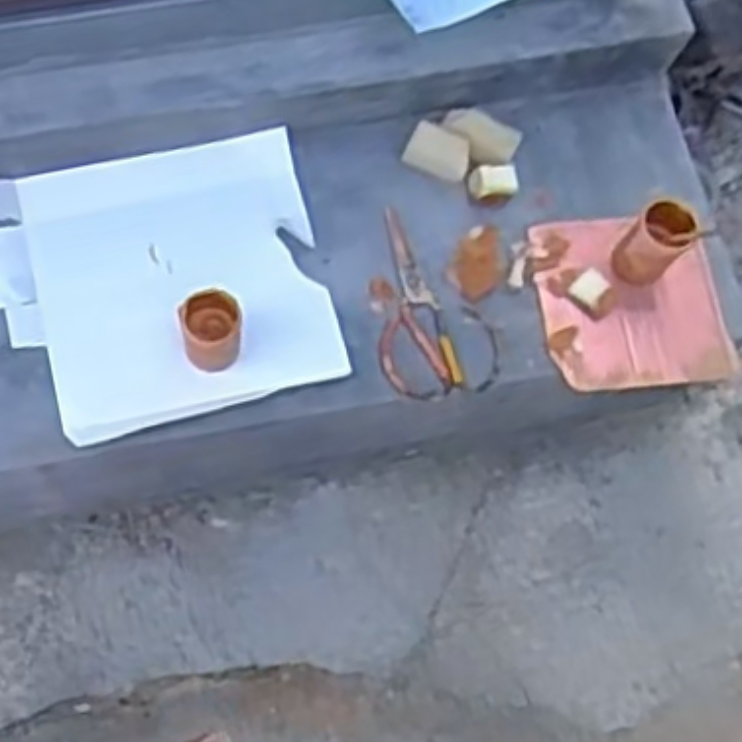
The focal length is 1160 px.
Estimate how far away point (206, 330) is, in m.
1.060
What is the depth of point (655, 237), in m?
1.089
